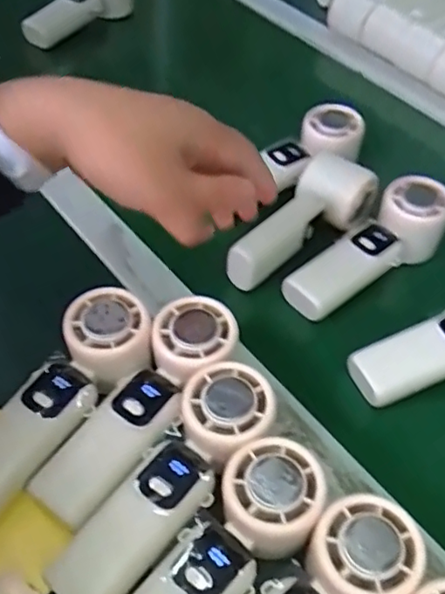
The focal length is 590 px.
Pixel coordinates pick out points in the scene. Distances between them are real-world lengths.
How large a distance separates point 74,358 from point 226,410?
0.357 feet

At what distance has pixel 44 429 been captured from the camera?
0.351 metres

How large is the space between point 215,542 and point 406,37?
63.6 cm

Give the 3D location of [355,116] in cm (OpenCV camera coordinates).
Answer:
(12.4, -16.7, 57.4)

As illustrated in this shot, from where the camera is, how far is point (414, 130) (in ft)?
2.416

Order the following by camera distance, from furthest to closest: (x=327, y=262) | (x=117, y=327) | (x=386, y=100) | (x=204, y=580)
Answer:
(x=386, y=100) → (x=327, y=262) → (x=117, y=327) → (x=204, y=580)

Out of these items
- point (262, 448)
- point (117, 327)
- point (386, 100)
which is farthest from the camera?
point (386, 100)

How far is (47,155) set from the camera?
315mm

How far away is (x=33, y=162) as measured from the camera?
306 millimetres

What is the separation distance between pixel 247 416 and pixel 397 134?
53.1cm

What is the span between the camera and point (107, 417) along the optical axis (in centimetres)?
35.9

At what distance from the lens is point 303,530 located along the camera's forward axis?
301mm

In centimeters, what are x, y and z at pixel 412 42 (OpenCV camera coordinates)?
(21.9, -29.1, 71.7)

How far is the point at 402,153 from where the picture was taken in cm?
74.5

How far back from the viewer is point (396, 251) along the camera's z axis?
49.7cm

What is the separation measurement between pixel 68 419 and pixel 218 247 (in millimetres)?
191

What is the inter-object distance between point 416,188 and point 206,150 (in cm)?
25.3

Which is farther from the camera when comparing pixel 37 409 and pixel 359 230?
pixel 359 230

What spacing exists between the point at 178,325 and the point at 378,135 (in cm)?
50.0

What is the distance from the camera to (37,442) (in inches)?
13.70

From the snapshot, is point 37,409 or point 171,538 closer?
point 171,538

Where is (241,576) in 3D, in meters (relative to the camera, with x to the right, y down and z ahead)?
(0.010, 0.145, 0.295)

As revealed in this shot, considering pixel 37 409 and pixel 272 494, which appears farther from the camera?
pixel 37 409
